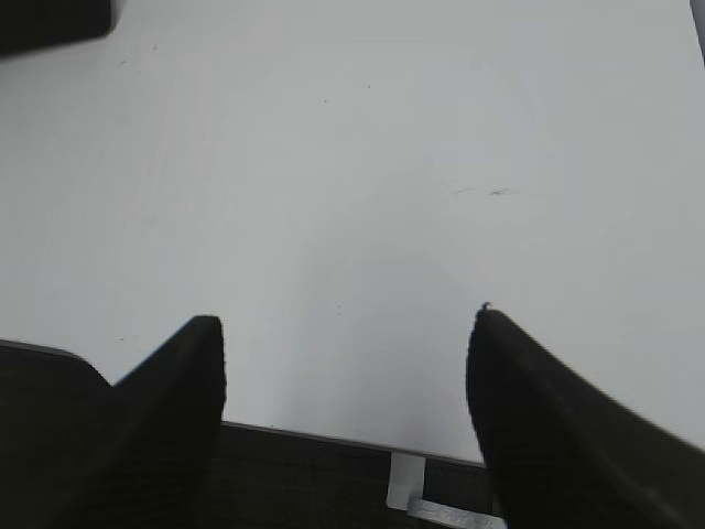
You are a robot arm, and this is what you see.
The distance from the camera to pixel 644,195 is 0.38 m.
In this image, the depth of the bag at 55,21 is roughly 0.39 m.
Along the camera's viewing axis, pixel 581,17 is 0.45 m out.
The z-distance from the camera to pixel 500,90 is 0.41 m.
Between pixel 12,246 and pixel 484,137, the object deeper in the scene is pixel 484,137.
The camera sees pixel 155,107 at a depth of 0.39 m.
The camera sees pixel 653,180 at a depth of 0.39 m.
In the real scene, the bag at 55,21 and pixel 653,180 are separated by 0.44 m, point to point.
